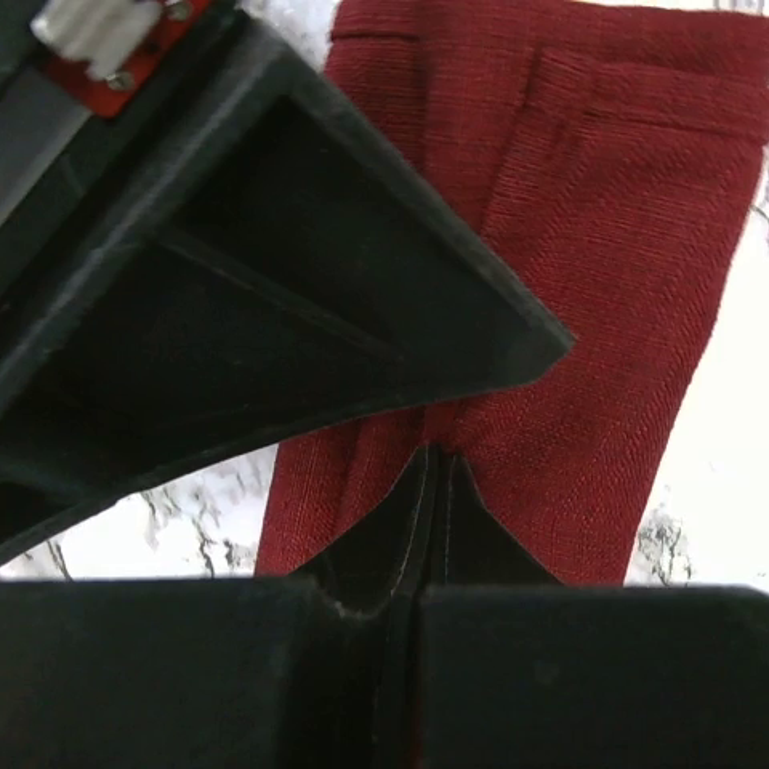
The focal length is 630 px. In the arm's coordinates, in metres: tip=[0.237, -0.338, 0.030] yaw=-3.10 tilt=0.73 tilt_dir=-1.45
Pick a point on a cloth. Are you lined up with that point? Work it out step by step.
Cloth: at (593, 136)
Going straight down, the gripper lands at: (449, 461)
Offset right in the image ≈ 0.033 m
Offset up in the image ≈ 0.077 m
Image right, in the arm's axes = (cos(yaw), sin(yaw)) = (cos(-3.10), sin(-3.10)) = (-0.999, -0.042)
Image up, in the arm's axes = (-sin(yaw), cos(yaw)) = (0.042, -0.999)
Move = offset right * image right + offset up * image up = 0.033 * (-0.999, -0.042) + 0.077 * (0.042, -0.999) = (-0.030, -0.078) m
New position = tip + move = (0.237, -0.338) + (-0.030, -0.078) = (0.207, -0.416) m
Length of the move = sqrt((-0.030)^2 + (-0.078)^2) = 0.084 m
Lined up (within 0.02 m)? 0.084 >= 0.02, so no
